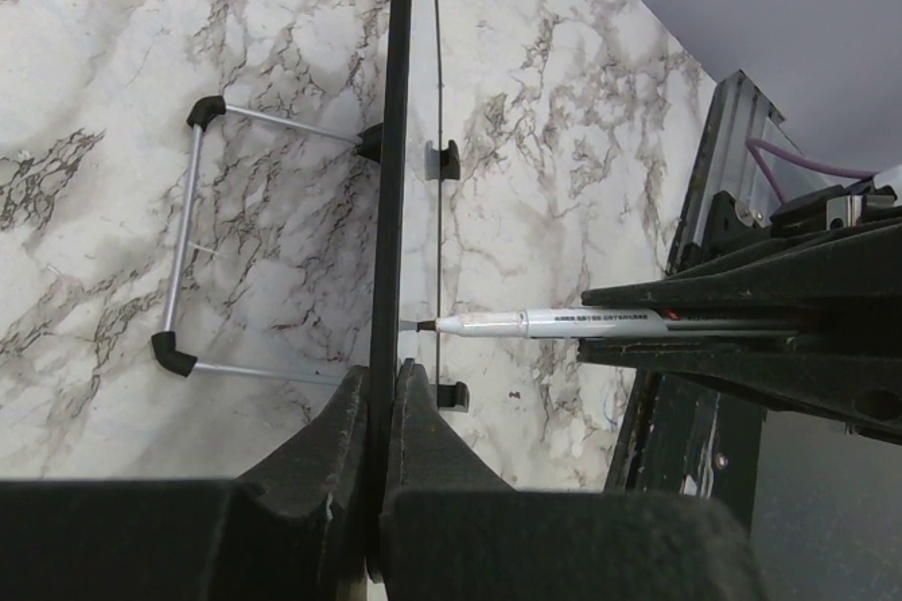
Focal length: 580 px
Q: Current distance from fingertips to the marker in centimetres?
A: 7.3 centimetres
